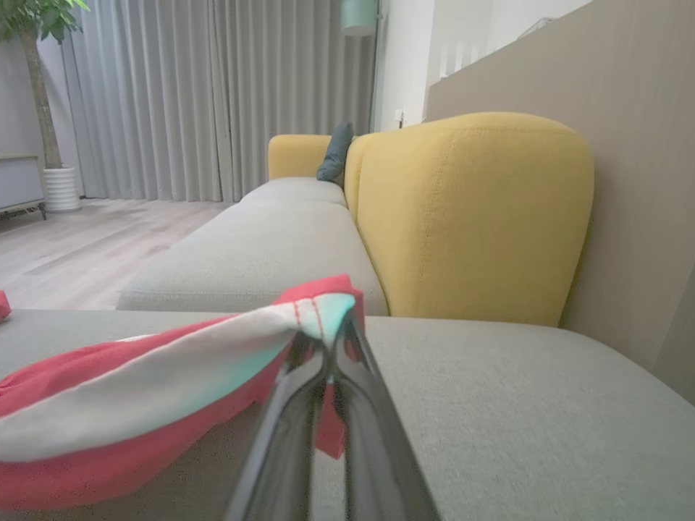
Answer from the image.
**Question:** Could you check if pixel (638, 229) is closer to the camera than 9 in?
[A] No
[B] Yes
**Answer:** A

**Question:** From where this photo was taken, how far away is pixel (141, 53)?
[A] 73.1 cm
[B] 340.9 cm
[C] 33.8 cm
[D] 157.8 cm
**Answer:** B

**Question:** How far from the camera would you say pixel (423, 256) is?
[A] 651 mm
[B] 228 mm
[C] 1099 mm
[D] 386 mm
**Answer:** A

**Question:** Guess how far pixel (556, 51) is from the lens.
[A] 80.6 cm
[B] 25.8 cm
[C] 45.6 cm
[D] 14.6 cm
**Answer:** A

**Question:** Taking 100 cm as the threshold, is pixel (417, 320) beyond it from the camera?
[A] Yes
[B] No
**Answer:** B

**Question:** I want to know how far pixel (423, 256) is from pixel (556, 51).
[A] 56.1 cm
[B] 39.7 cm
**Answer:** A

